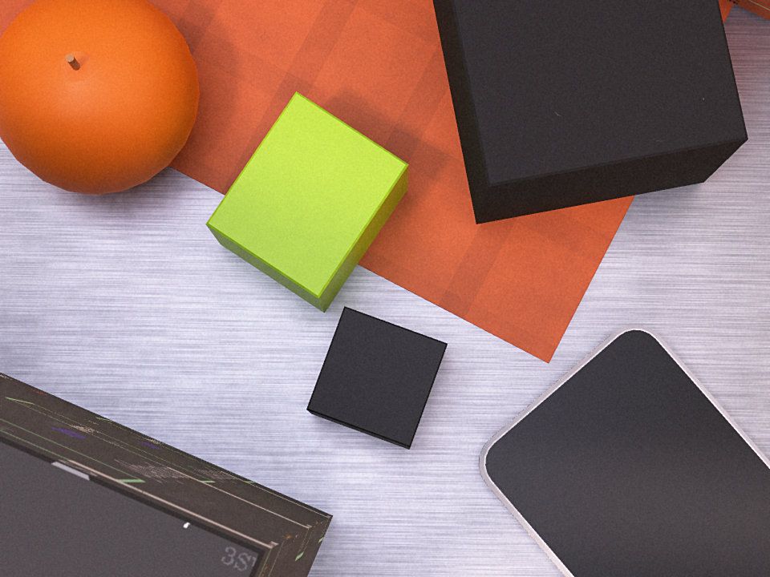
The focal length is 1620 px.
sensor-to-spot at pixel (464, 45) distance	19.3 inches.
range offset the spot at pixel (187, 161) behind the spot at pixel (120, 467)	9.7 inches.
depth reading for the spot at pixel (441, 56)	22.2 inches.
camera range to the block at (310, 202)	20.2 inches.
